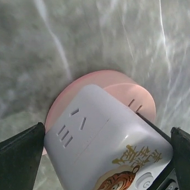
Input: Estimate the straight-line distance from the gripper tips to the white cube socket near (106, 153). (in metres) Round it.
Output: 0.04 metres, roughly.
